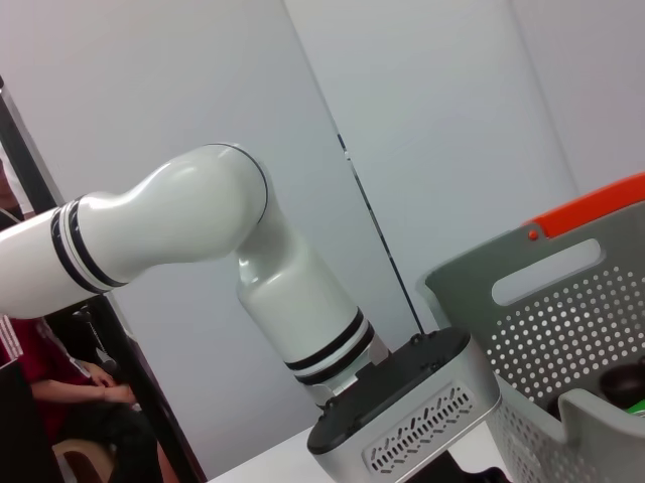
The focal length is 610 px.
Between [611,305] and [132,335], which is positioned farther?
[132,335]

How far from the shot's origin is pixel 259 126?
2.856 ft

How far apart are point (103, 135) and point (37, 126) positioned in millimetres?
89

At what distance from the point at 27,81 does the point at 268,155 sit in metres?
0.341

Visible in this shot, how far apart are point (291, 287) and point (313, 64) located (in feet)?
1.711

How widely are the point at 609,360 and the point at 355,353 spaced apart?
0.308 metres

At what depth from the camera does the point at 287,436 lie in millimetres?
940

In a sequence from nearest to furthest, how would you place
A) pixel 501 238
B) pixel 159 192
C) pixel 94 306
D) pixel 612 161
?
pixel 159 192 < pixel 501 238 < pixel 612 161 < pixel 94 306

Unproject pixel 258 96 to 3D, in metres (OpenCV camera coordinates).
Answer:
(-0.099, -0.211, 0.864)

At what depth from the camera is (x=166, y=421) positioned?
1.329 metres

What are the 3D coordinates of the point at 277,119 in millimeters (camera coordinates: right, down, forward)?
(-73, -180, 870)

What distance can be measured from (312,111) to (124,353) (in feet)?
2.407

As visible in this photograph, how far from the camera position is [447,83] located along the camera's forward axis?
33.47 inches

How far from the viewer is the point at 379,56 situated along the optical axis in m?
0.847

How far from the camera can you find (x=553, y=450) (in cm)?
34.6

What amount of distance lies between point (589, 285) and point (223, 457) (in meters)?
0.608

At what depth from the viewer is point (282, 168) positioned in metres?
0.881

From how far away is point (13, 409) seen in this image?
82.9cm

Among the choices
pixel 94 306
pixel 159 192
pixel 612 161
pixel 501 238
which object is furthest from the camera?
pixel 94 306

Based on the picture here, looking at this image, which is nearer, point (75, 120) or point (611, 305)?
point (611, 305)

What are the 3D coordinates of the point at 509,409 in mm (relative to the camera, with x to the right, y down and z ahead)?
(114, 104, 389)

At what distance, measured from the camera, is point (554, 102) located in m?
0.819

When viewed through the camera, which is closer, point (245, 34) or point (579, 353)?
point (579, 353)
